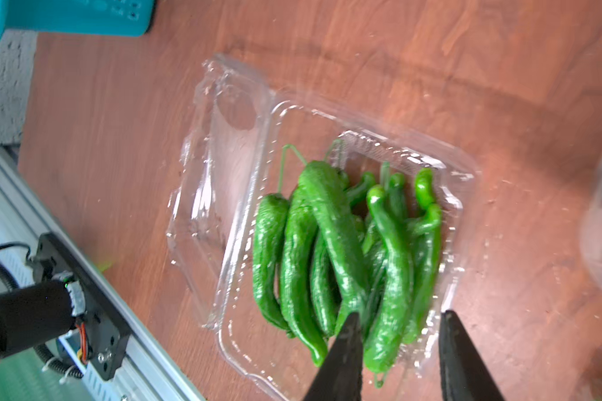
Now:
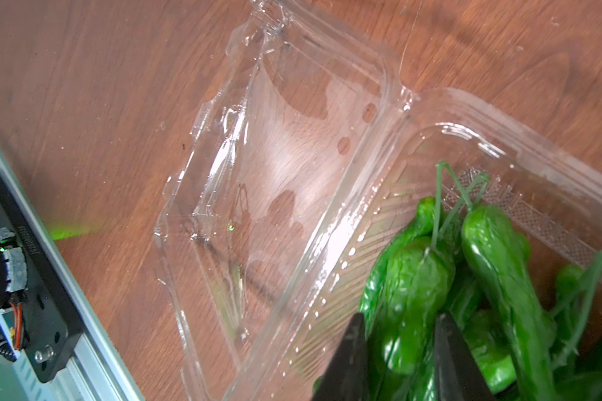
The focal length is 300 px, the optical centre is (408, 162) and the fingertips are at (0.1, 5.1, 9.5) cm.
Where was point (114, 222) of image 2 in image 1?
[141, 243]
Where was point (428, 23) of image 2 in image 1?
[307, 53]
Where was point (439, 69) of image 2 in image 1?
[318, 78]
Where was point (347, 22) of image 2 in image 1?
[262, 64]
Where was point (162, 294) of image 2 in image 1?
[180, 282]
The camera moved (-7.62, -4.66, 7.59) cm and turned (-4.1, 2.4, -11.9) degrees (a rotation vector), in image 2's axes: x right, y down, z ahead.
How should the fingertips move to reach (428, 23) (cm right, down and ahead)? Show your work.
Match in image 1: (307, 53)
Lens distortion: small
Corrected for the turn = (307, 53) rotated by (4.1, -2.4, 11.9) degrees = (318, 5)
Parallax in x = 318 - 428 = -110 px
Pixels from centre = 318 - 408 = -90 px
Depth = (focal length × move right - pixels from centre × move ahead) / parallax = (300 × (-7.62) - (-90) × 7.59) / (-110) = (-2286 - (-683.1)) / (-110) = -1602.9 / (-110) = 14.6 cm
Right of the camera ≈ 1.0 cm
Down from the camera ≈ -6.3 cm
Offset = (right, down, depth) - fingertips = (1.0, -6.3, 14.6) - (0.1, 5.1, 9.5) = (0.9, -11.4, 5.1) cm
Would the fingertips close on that exact spot? no
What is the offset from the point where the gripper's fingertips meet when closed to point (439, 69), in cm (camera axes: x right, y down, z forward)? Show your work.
Match in image 1: (318, 78)
Lens distortion: small
Corrected for the turn = (318, 78) rotated by (4.1, -2.4, 11.9) degrees = (324, 34)
Parallax in x = 324 - 439 = -115 px
Pixels from centre = 324 - 408 = -84 px
Depth = (focal length × move right - pixels from centre × move ahead) / parallax = (300 × (-7.62) - (-84) × 7.59) / (-115) = (-2286 - (-637.56)) / (-115) = -1648.44 / (-115) = 14.3 cm
Right of the camera ≈ 1.5 cm
Down from the camera ≈ -4.1 cm
Offset = (right, down, depth) - fingertips = (1.5, -4.1, 14.3) - (0.1, 5.1, 9.5) = (1.4, -9.2, 4.8) cm
Would the fingertips close on that exact spot? no
